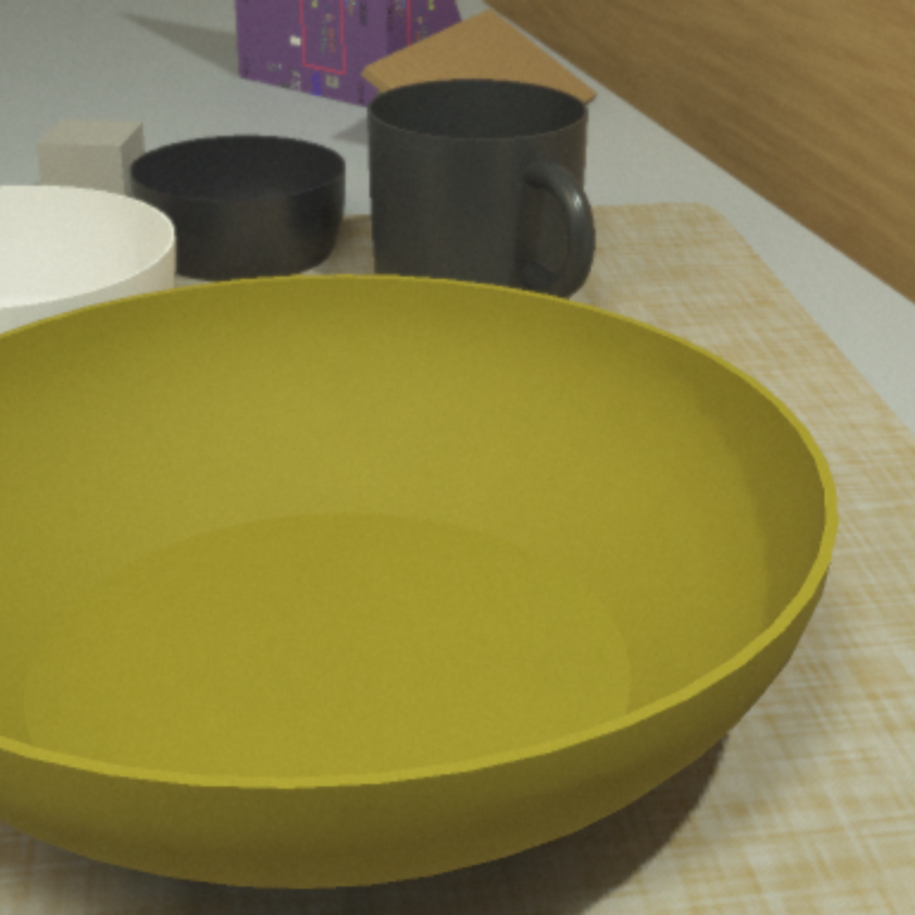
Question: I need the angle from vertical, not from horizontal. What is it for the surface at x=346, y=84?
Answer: About 0 deg

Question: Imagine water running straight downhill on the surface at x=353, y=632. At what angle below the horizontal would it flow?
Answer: About 0 deg

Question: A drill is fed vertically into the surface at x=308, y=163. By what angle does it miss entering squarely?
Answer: About 87 deg

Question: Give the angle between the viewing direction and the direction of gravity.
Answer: About 62 deg

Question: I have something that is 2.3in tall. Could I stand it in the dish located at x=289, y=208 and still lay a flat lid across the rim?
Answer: No

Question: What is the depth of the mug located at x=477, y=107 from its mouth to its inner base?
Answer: About 2.7in

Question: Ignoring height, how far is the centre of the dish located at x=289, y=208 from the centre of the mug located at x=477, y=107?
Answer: About 4.1in

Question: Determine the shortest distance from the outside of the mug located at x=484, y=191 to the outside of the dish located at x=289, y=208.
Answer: About 0.7in

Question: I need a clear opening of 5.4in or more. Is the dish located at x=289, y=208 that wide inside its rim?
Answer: No

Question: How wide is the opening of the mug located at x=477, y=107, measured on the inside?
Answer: About 3.2in

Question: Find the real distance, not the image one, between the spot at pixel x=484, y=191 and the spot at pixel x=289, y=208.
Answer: About 3.5in

